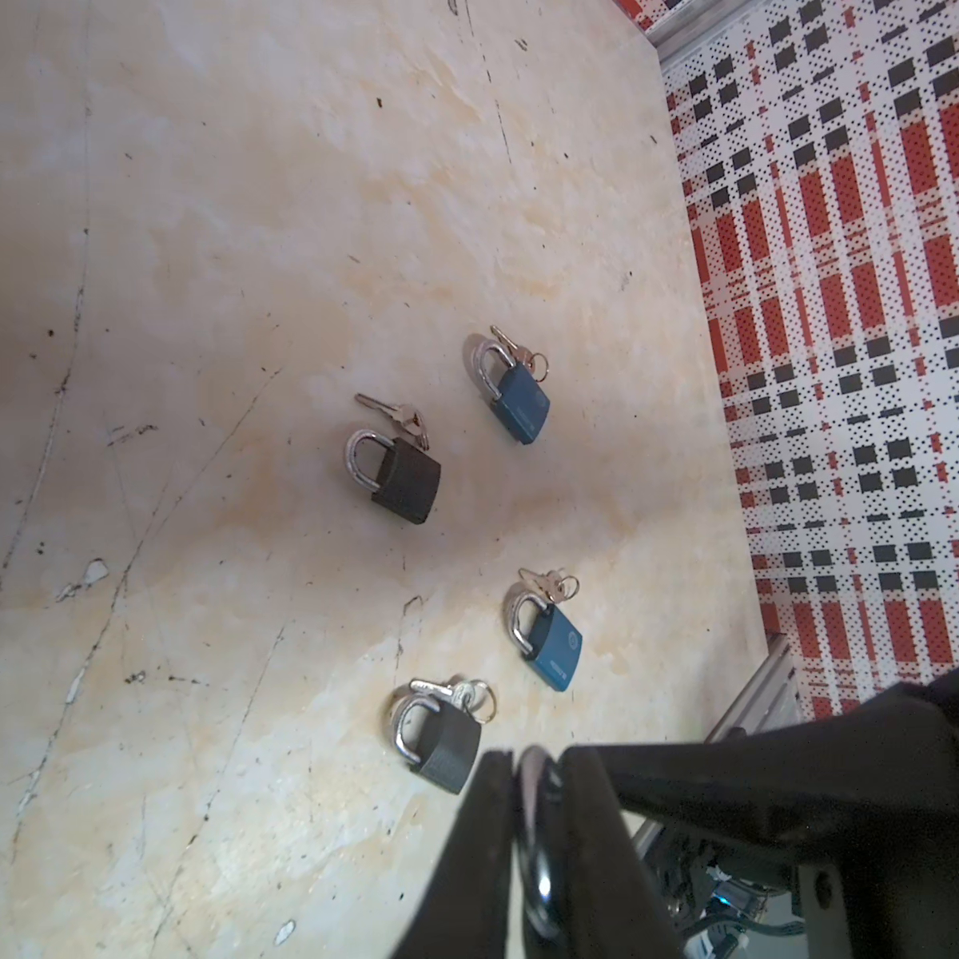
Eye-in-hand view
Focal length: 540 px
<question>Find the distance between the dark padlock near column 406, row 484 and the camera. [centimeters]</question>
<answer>The camera is 26.2 cm from the dark padlock near column 406, row 484.</answer>
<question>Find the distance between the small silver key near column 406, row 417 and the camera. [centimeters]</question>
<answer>The camera is 28.1 cm from the small silver key near column 406, row 417.</answer>
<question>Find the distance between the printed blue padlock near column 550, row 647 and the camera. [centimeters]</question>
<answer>The camera is 32.3 cm from the printed blue padlock near column 550, row 647.</answer>
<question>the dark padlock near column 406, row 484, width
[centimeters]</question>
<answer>3.2 cm, roughly.</answer>
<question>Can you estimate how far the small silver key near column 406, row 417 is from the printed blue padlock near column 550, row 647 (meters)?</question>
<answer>I get 0.152 m.</answer>
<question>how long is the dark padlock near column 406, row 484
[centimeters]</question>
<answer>Approximately 4.7 cm.</answer>
